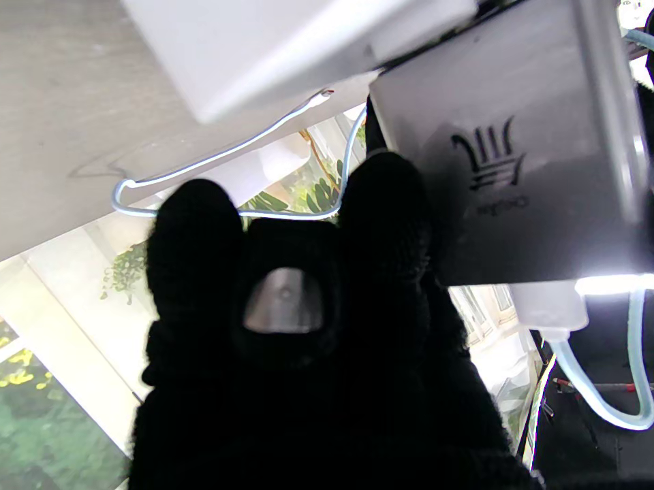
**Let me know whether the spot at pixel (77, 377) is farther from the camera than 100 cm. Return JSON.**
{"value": false}

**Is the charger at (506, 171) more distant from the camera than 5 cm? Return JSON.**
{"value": true}

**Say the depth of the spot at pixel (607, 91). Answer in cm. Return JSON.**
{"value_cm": 7.4}

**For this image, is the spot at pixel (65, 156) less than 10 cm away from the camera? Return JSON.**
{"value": false}

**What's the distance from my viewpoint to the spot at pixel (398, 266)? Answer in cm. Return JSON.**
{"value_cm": 8.8}

